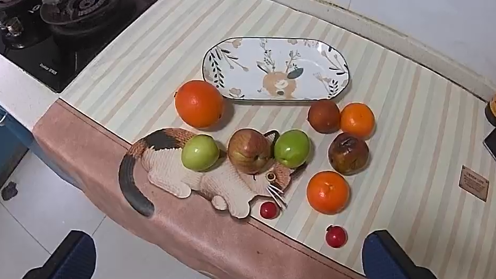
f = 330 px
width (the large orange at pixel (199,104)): 9 cm
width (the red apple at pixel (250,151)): 7 cm
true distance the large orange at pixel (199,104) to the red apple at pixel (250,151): 11 cm
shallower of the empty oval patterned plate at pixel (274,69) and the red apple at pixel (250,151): the red apple
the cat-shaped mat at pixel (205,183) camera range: 51 cm
